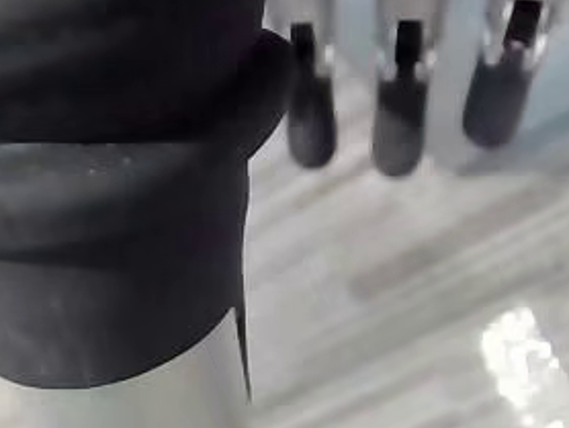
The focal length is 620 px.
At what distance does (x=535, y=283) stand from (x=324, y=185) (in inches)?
9.68

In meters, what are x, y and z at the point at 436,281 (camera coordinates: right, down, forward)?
(0.152, 0.067, 0.610)

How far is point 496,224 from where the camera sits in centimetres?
57.9

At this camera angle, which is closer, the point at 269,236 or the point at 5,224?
the point at 5,224

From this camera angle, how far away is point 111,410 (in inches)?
2.67

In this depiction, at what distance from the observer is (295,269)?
0.69m

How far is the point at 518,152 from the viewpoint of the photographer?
0.57m

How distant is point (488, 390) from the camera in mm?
569

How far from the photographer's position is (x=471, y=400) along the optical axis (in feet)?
1.90

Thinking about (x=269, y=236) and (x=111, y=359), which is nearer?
(x=111, y=359)

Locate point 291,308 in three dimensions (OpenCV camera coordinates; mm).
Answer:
(9, 102, 687)

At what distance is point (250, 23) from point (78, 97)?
15 mm

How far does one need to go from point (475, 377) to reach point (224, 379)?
0.55 meters

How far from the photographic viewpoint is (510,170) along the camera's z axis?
22.63 inches

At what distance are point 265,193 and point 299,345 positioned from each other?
0.17m

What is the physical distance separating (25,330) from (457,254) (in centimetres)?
57.5

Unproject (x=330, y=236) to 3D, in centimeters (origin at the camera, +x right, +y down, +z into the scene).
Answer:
(5.0, 2.4, 67.3)

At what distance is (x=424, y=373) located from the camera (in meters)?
0.61

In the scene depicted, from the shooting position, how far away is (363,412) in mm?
635
